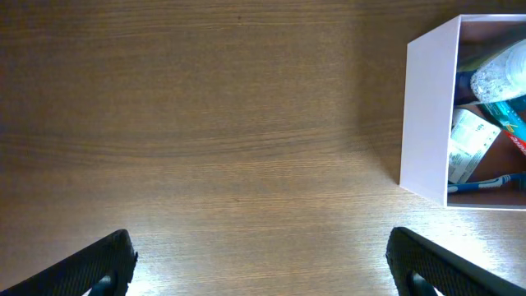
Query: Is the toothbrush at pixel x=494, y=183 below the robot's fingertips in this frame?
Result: no
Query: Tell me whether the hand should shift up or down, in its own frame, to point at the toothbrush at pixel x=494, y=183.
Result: down
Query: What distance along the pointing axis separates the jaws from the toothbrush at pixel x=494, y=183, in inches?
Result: 8 in
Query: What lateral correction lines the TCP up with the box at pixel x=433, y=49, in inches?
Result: right: 7 in
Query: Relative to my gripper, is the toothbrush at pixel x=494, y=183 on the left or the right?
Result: right
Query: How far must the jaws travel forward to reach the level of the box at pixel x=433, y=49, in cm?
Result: 24 cm
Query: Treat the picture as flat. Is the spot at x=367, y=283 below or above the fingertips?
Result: below
